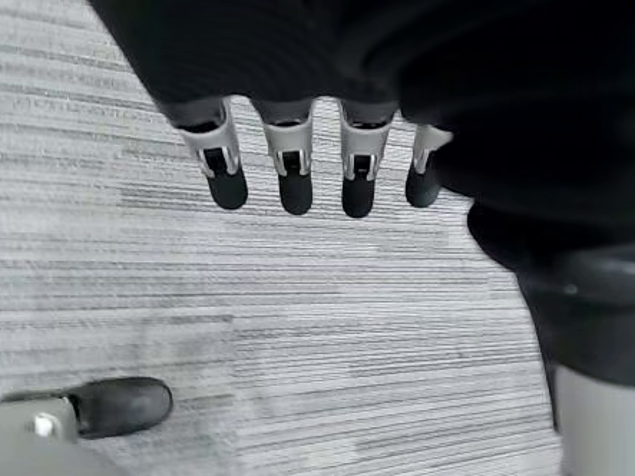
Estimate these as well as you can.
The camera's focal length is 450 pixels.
1. What's the range from the camera to the surface at (x=298, y=448)? Report lengths in inches. Reply in plain English.
About 23.7 inches from the camera.
2. How far is it from the surface at (x=404, y=307) over to the surface at (x=298, y=448)? Report lengths in inches. Reply in plain English.
Around 10.3 inches.
3. What's the range from the camera to the surface at (x=304, y=446)? Report lengths in inches. Reply in plain English.
23.8 inches or so.
4. In this picture, how far from the camera is the surface at (x=263, y=102)? Report lengths in inches. Reply in plain English.
The depth is 3.5 inches.
